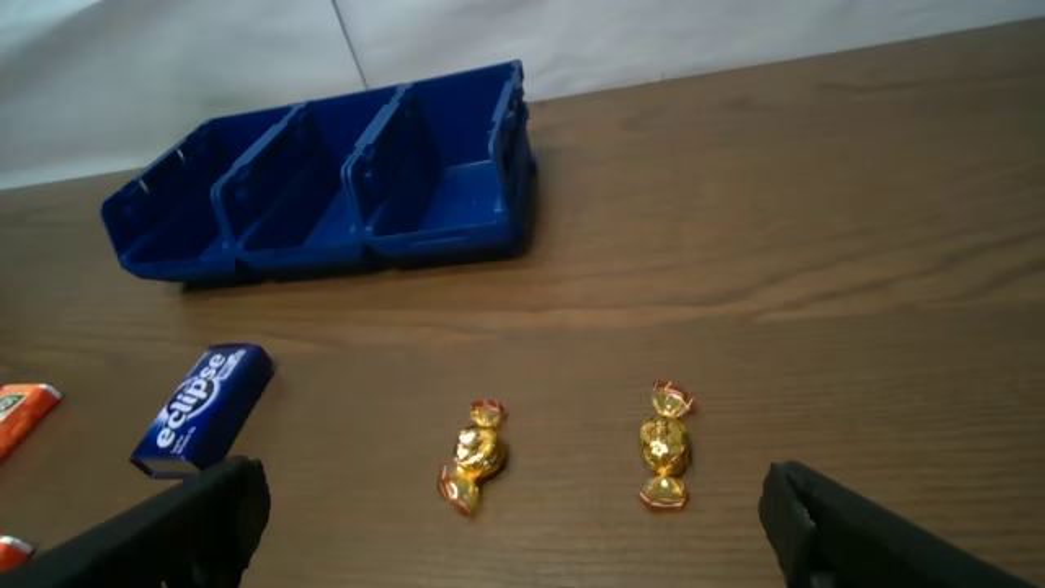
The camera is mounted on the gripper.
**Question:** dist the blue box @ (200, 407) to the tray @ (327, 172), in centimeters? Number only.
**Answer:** 26

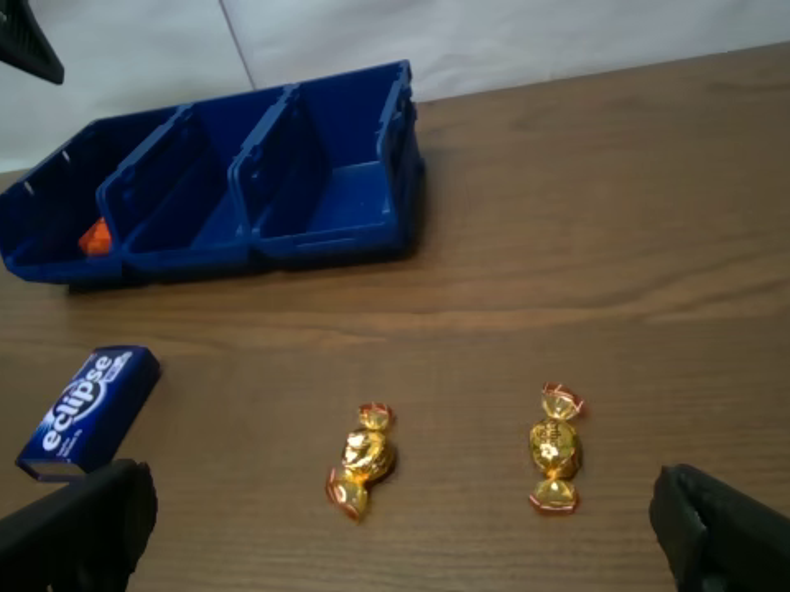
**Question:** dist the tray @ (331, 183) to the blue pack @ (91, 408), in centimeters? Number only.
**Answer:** 26

